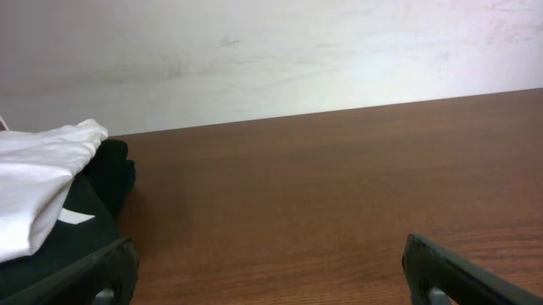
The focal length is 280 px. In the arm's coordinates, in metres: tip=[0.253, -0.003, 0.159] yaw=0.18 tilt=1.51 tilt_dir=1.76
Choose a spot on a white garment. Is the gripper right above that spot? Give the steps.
White garment: at (44, 157)
Spot straight below the gripper: below the picture
Offset right in the picture ≈ -0.256 m
Offset up in the picture ≈ 0.191 m
Picture right, in the arm's axes = (cos(yaw), sin(yaw)) = (cos(0.18), sin(0.18)) = (0.984, 0.179)
Picture up, in the arm's axes = (-sin(yaw), cos(yaw)) = (-0.179, 0.984)
Move = offset right × picture right + offset up × picture up = -0.256 × (0.984, 0.179) + 0.191 × (-0.179, 0.984) = (-0.286, 0.142) m
Target = tip + move = (0.253, -0.003) + (-0.286, 0.142) = (-0.033, 0.139) m
Distance to move = √((-0.286)² + 0.142²) = 0.319 m
Lined up (within 0.02 m)? 0.319 ≥ 0.02, so no
